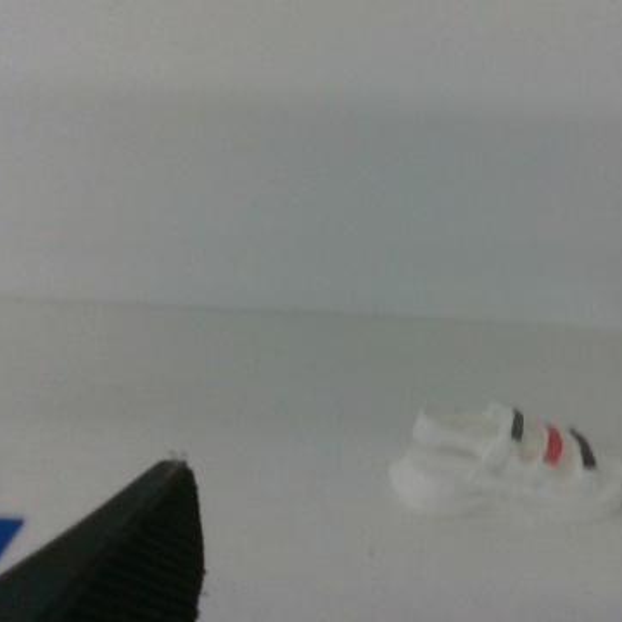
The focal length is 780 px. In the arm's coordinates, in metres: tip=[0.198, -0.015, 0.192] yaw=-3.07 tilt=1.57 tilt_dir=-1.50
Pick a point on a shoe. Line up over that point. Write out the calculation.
Shoe: pixel (512, 465)
Going straight down, the gripper lands: below the image
Offset right in the image ~ 0.058 m
Offset up in the image ~ 0.251 m
Image right, in the arm's axes = (cos(yaw), sin(yaw)) = (cos(-3.07), sin(-3.07)) = (-0.997, -0.072)
Image up, in the arm's axes = (-sin(yaw), cos(yaw)) = (0.072, -0.997)
Move = offset right * image right + offset up * image up = 0.058 * (-0.997, -0.072) + 0.251 * (0.072, -0.997) = (-0.040, -0.254) m
New position = tip + move = (0.198, -0.015) + (-0.040, -0.254) = (0.158, -0.269) m
Length of the move = sqrt((-0.040)**2 + (-0.254)**2) = 0.257 m
Lined up already (within 0.02 m)? 0.257 >= 0.02, so no
